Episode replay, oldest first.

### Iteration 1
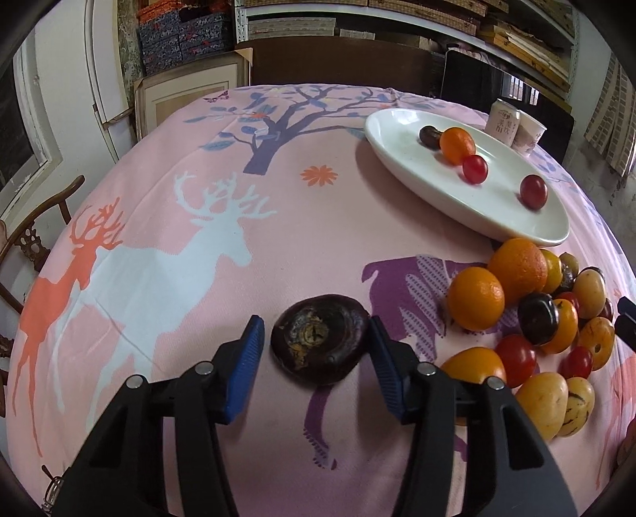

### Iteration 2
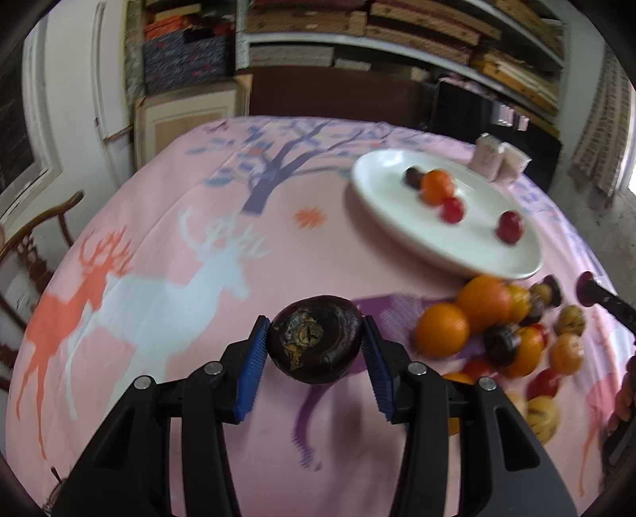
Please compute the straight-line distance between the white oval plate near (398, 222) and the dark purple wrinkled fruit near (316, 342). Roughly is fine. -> The distance is about 5 in.
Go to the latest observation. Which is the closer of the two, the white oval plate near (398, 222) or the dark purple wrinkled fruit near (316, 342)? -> The dark purple wrinkled fruit is the nearer one.
